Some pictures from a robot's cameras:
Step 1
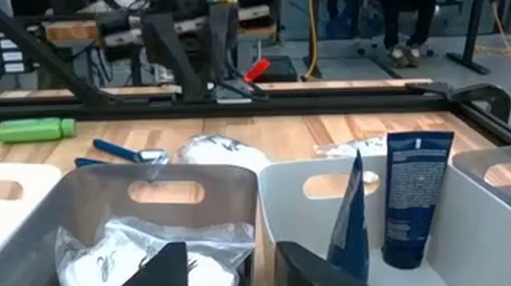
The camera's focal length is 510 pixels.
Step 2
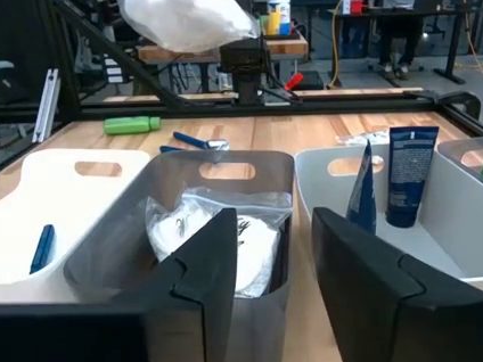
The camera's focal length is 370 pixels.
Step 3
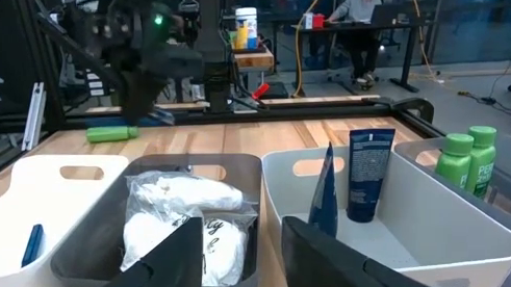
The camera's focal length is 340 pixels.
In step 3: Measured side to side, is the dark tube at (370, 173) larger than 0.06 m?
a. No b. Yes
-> a
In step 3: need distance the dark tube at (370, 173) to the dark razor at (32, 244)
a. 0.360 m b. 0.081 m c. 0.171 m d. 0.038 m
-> a
